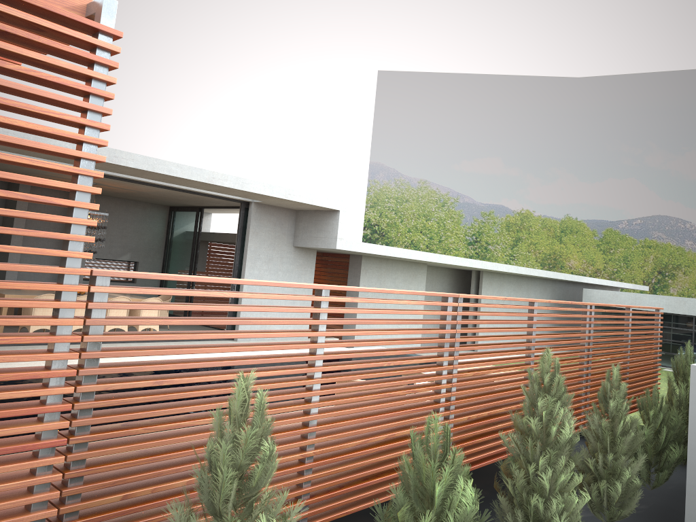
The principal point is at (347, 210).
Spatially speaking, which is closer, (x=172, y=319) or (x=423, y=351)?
(x=172, y=319)

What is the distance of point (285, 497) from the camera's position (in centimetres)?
289

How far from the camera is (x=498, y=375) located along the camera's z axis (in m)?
6.59

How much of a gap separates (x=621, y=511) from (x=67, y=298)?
6.28 meters

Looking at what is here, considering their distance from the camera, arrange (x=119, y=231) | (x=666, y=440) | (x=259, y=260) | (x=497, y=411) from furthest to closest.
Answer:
(x=119, y=231) → (x=259, y=260) → (x=666, y=440) → (x=497, y=411)

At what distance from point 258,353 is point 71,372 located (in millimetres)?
9544

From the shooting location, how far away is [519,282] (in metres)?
24.6

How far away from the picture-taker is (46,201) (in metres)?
2.96

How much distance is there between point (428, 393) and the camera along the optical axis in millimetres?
5603

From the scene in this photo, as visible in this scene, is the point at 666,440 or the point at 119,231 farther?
the point at 119,231

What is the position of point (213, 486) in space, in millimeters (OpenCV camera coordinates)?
(-625, 1277, 2783)

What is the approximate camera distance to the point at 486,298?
624 centimetres

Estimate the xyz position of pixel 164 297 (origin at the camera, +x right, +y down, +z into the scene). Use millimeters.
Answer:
(-4562, 2161, 14960)

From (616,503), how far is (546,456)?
6.64 feet

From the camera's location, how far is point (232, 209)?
55.8ft

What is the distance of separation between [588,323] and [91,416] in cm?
726

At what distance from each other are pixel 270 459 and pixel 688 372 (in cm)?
874

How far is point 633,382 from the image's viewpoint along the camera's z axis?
10184 millimetres

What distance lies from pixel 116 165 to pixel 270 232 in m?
5.00

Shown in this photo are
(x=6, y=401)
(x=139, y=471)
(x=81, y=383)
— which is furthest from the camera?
(x=6, y=401)

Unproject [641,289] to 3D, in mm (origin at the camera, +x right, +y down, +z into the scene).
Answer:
(15690, 4196, 32059)

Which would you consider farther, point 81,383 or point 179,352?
point 179,352

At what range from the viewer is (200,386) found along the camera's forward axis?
3769 mm
